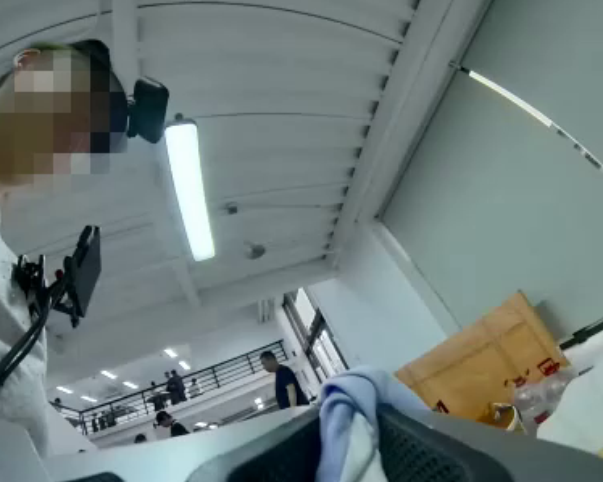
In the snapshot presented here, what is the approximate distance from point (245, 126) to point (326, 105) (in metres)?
0.700

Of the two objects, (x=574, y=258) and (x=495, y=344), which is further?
(x=495, y=344)

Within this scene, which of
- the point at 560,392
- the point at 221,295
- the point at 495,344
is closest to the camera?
the point at 560,392

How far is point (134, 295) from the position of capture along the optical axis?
2.559 meters

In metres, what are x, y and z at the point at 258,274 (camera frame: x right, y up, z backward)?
(-0.607, -0.466, -3.414)

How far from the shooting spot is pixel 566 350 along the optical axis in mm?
1025

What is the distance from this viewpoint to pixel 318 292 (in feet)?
14.969

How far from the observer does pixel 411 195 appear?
94.38 inches

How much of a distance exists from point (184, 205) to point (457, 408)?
3.097 meters

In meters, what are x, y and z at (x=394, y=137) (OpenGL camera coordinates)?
(0.858, 1.031, -2.200)

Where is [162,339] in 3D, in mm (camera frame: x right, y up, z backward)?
(-1810, -1163, -2782)

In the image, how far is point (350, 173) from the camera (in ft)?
8.924

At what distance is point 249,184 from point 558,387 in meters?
2.872

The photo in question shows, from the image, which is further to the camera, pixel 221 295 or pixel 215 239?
pixel 221 295

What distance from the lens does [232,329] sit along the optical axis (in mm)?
6081

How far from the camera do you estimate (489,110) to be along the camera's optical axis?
147.7 centimetres

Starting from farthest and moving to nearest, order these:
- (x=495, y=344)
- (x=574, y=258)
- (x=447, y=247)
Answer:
(x=447, y=247)
(x=495, y=344)
(x=574, y=258)

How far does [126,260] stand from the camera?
2.193 m

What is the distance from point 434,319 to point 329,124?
213.0 cm

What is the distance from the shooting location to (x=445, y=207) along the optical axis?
2021 millimetres

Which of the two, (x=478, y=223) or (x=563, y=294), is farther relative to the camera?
(x=478, y=223)

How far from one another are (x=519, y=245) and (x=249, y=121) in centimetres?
231.4

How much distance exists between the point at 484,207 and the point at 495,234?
0.249m
